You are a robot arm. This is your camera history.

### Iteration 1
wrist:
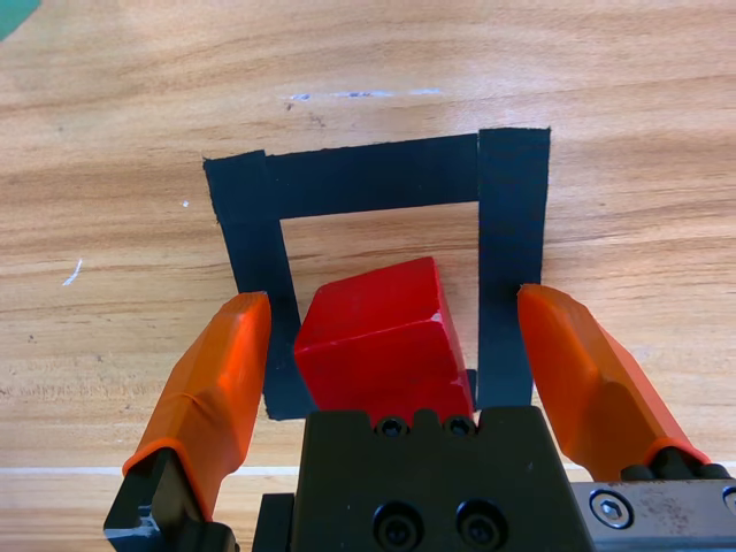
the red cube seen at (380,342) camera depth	12 centimeters.
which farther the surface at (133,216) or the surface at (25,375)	The surface at (25,375).
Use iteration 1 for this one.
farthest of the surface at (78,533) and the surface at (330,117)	The surface at (78,533).
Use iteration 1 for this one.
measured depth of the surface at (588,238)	14 centimeters.

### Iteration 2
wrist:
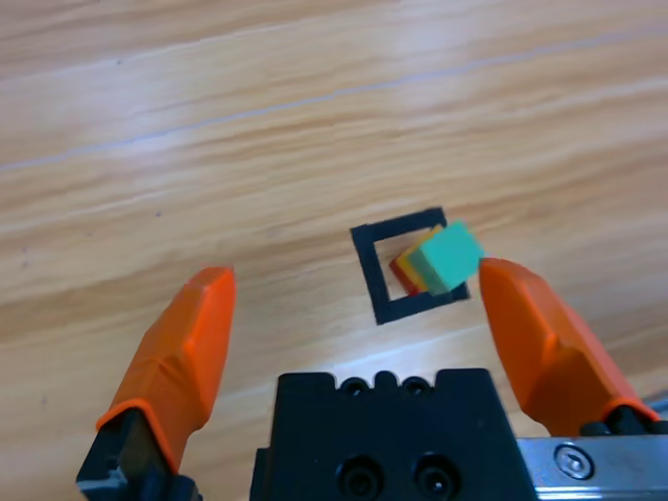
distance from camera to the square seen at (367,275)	42 centimeters.
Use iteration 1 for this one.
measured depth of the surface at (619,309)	15 centimeters.
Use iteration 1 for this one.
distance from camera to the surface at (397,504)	6 centimeters.
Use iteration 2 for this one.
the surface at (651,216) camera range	45 centimeters.
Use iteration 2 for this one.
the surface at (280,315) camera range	41 centimeters.
